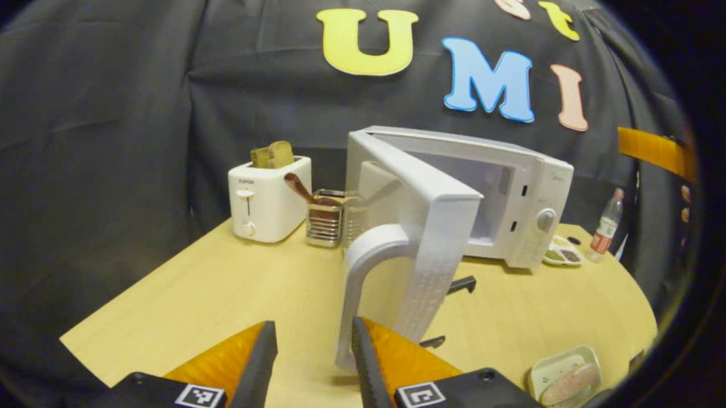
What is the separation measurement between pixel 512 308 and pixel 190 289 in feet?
1.90

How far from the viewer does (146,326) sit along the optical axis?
0.794 feet

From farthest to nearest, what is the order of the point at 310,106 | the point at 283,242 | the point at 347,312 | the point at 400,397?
the point at 310,106
the point at 283,242
the point at 347,312
the point at 400,397

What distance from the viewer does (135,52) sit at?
42.5 cm

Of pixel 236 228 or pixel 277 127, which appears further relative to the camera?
pixel 277 127

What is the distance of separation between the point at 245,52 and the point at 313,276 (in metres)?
0.87

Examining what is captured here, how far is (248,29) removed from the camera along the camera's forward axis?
2.180ft

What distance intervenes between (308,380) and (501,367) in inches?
10.46

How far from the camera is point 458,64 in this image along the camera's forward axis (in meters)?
0.72

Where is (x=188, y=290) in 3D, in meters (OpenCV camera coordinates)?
(-0.296, 0.174, 0.349)

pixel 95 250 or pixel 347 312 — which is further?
pixel 95 250

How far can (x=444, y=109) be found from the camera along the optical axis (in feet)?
2.58

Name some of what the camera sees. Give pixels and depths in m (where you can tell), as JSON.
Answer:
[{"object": "table", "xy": [199, 309], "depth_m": 0.315}, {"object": "toaster", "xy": [267, 196], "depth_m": 0.495}, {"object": "arched handle", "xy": [366, 276]}, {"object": "small dish", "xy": [562, 256]}, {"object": "tray", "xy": [564, 380]}, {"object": "bottle", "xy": [606, 224]}]

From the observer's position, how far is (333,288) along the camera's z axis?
1.393 ft

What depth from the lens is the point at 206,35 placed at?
656 mm

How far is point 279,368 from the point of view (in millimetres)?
245

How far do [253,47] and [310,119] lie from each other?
389 millimetres

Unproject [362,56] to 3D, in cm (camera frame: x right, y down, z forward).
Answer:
(2.2, -55.4, 72.6)
